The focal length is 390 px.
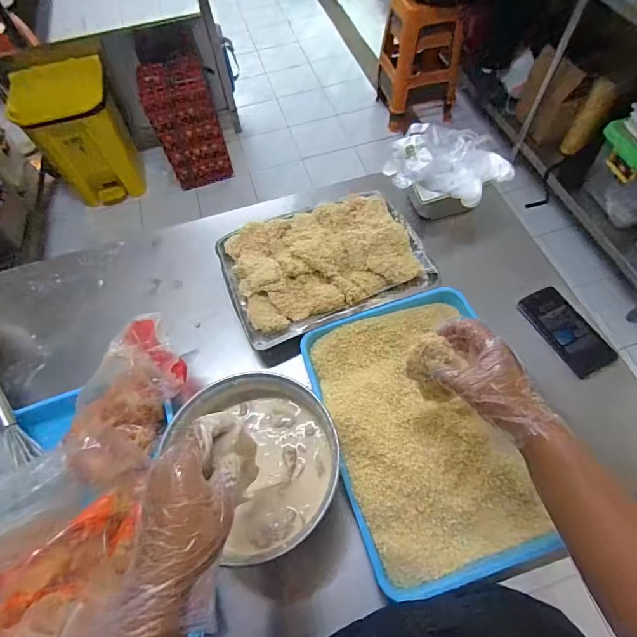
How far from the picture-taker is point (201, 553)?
0.317 meters

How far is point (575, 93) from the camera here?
63.19 inches

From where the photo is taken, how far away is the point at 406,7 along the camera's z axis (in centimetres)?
185.6

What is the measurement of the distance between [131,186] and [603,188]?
2128 millimetres

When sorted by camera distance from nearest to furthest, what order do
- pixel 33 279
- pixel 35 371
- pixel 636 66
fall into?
pixel 35 371, pixel 33 279, pixel 636 66

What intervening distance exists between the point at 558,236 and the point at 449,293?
1.478m

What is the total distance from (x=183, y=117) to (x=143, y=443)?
5.312 feet

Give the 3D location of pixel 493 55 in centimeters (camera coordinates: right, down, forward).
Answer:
(86.0, -129.4, 194.2)

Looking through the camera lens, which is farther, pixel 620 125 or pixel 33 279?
pixel 620 125

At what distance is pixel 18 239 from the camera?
5.629 feet

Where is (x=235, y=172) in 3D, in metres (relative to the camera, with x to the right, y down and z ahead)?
(-0.441, -0.775, 2.101)

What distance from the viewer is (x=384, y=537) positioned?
1.707ft

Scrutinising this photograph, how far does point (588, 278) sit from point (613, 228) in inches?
9.05

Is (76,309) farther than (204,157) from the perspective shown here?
No

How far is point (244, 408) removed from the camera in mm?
589

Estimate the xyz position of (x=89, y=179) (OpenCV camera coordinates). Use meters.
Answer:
(-1.080, -0.653, 1.859)

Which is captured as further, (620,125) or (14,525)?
(620,125)

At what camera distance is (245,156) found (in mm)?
2148

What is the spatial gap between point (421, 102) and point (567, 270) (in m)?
1.154

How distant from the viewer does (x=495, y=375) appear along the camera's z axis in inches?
17.13

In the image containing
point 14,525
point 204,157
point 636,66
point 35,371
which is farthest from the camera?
point 204,157

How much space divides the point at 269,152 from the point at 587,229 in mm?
1579

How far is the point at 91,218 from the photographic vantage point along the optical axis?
1.979m
